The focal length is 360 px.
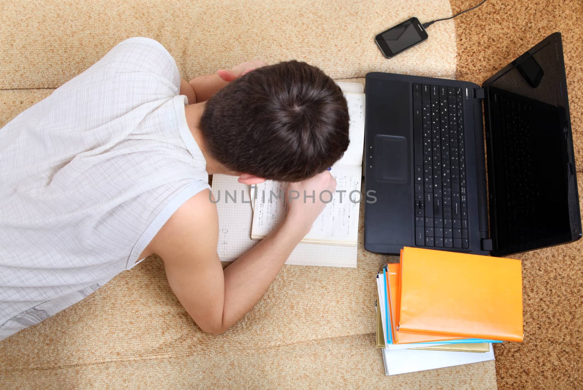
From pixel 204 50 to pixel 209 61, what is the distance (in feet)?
0.09

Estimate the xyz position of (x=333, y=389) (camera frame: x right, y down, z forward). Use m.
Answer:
(0.08, 0.39, 0.73)

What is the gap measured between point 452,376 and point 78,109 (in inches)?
34.7

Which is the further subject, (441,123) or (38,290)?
(441,123)

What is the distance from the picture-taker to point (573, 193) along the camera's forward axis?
602mm

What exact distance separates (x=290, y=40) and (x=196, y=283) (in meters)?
0.61

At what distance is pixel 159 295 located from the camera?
774 millimetres

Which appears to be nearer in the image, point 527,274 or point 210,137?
point 210,137

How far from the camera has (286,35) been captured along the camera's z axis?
0.88 metres

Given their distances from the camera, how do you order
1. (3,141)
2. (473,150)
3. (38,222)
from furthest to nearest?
1. (473,150)
2. (3,141)
3. (38,222)

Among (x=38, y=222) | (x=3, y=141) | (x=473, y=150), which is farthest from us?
(x=473, y=150)

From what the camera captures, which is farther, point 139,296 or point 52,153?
point 139,296

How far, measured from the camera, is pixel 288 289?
2.56 feet

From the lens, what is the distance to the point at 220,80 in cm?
84

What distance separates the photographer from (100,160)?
1.87ft

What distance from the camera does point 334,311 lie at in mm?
764

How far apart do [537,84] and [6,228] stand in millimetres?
1006

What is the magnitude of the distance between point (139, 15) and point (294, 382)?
93 centimetres

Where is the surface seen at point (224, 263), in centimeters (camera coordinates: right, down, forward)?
(-15, 15, 81)

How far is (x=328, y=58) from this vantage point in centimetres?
88

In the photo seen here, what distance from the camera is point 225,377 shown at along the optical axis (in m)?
0.73

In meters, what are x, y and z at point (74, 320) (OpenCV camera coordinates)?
(-0.45, 0.26, 0.76)

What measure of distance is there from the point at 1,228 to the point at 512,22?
46.0 inches
